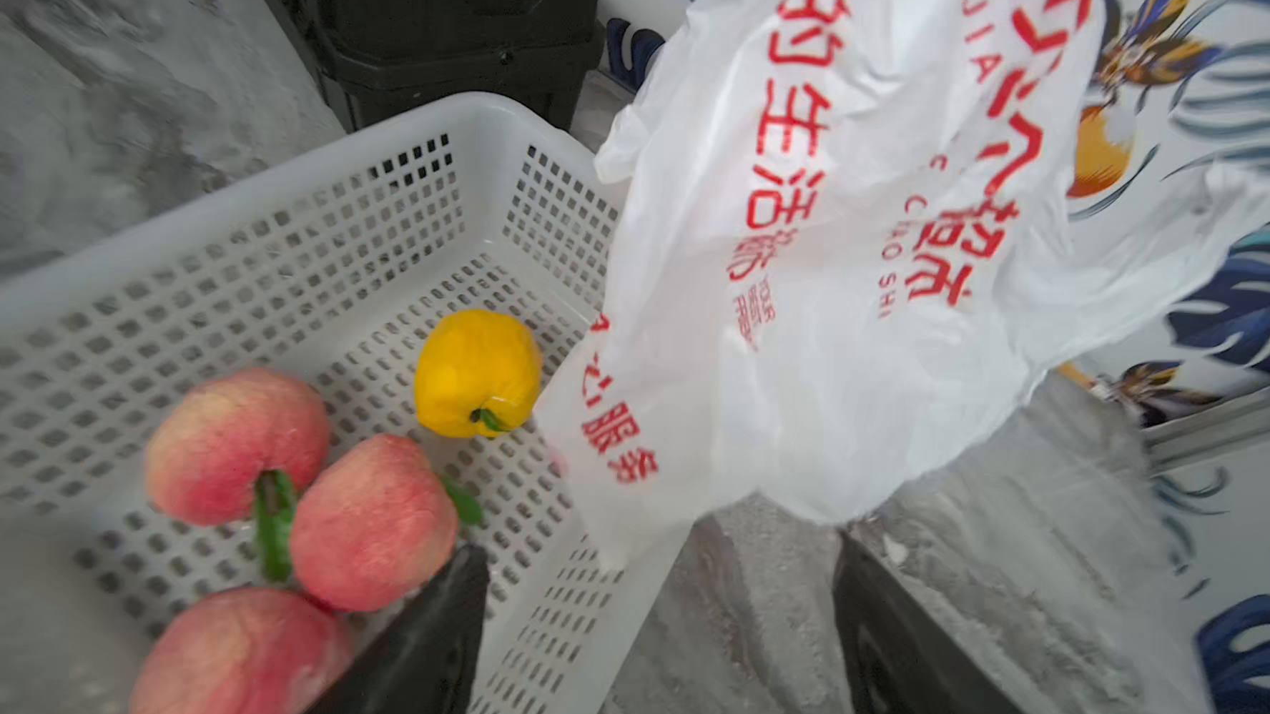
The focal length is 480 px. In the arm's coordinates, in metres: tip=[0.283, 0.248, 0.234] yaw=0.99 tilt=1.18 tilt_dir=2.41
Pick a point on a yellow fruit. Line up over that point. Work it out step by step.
Yellow fruit: pixel (477, 372)
Spot straight below the gripper: (544, 653)
Error right in the image ≈ -0.058 m
Error up in the image ≈ 0.120 m
Image right, in the arm's axes = (cos(yaw), sin(yaw)) = (cos(0.99), sin(0.99)) = (0.549, 0.836)
Image up, in the arm's axes = (-sin(yaw), cos(yaw)) = (-0.836, 0.549)
Move = error right × image right + error up × image up = -0.058 × (0.549, 0.836) + 0.120 × (-0.836, 0.549) = (-0.132, 0.017) m
Goal = tip + move = (0.283, 0.248) + (-0.132, 0.017) = (0.151, 0.265) m
Length of the move = √((-0.132)² + 0.017²) = 0.133 m
Already lined up (within 0.02 m)? 0.133 ≥ 0.02, so no
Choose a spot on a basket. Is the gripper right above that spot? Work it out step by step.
Basket: pixel (223, 235)
Spot straight below the gripper: (544, 653)
Error right in the image ≈ -0.182 m
Error up in the image ≈ 0.142 m
Image right, in the arm's axes = (cos(yaw), sin(yaw)) = (cos(0.99), sin(0.99)) = (0.549, 0.836)
Image up, in the arm's axes = (-sin(yaw), cos(yaw)) = (-0.836, 0.549)
Move = error right × image right + error up × image up = -0.182 × (0.549, 0.836) + 0.142 × (-0.836, 0.549) = (-0.219, -0.074) m
Goal = tip + move = (0.283, 0.248) + (-0.219, -0.074) = (0.064, 0.174) m
Length of the move = √((-0.219)² + (-0.074)²) = 0.231 m
Lined up (within 0.02 m)? 0.231 ≥ 0.02, so no
